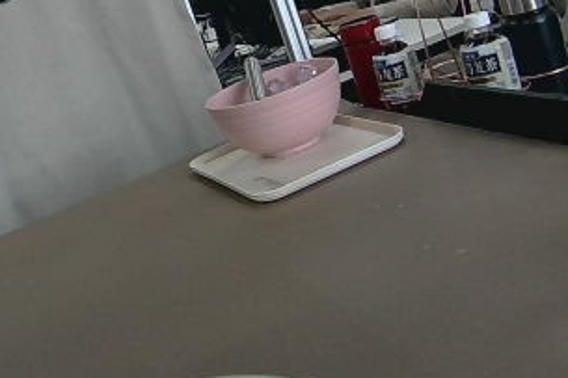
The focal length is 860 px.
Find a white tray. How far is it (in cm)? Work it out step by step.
Location: (259, 177)
Endpoints: (214, 180), (403, 134)
Apparent size = sqrt((403 - 214)^2 + (180 - 134)^2) = 195 px
Physical size: about 26.8 cm
Depth = focal length * physical size / apparent size = 860 * 26.8 / 195 = 118.2 cm
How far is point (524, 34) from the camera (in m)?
1.116
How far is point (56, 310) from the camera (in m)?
0.936
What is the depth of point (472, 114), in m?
1.044
